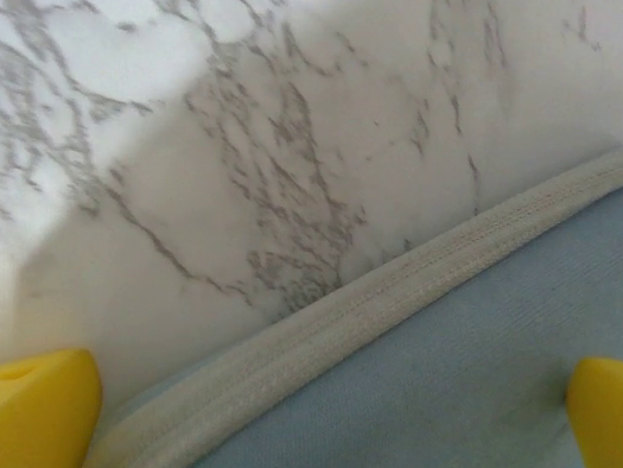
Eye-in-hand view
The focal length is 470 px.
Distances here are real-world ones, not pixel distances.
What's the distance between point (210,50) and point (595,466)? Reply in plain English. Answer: A string stretched from point (210,50) to point (595,466) would measure 10.5 centimeters.
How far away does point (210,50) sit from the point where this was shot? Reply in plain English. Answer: The camera's distance to point (210,50) comes out to 8.5 centimeters.
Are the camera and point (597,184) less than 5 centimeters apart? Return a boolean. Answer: False
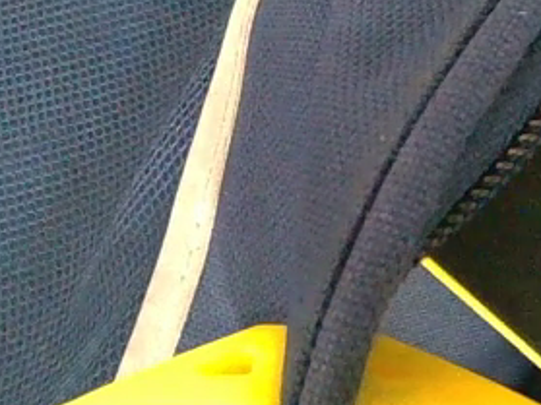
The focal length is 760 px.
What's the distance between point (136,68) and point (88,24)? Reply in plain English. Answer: A string stretched from point (136,68) to point (88,24) would measure 1.4 centimeters.
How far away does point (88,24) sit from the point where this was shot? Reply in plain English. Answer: The camera's distance to point (88,24) comes out to 16.4 centimeters.
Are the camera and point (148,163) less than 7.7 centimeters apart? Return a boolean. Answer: False
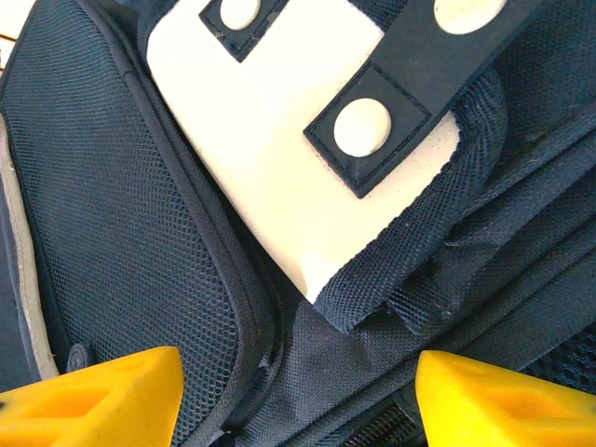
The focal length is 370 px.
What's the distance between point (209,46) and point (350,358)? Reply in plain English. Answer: A string stretched from point (209,46) to point (350,358) would measure 10.6 centimeters.
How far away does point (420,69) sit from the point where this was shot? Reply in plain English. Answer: The camera's distance to point (420,69) comes out to 7.9 centimeters.
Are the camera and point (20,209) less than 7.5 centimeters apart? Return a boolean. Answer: False
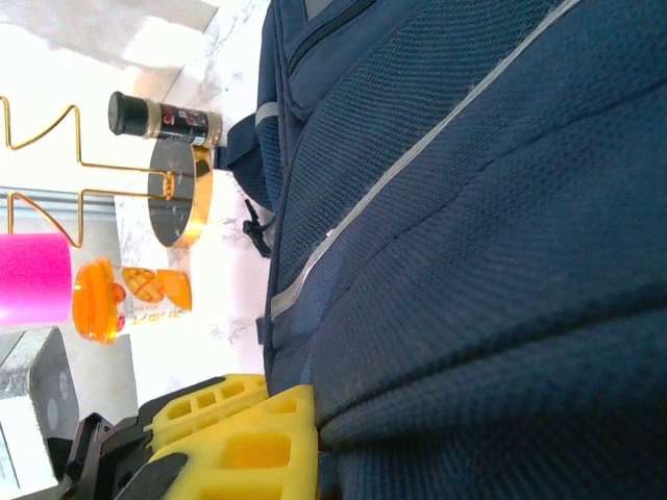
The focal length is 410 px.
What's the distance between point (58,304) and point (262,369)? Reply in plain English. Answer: A string stretched from point (58,304) to point (262,369) would measure 19.1 centimeters.
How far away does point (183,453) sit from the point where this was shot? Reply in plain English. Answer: The camera's distance to point (183,453) comes out to 6.4 centimeters.
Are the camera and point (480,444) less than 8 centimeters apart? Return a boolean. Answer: True
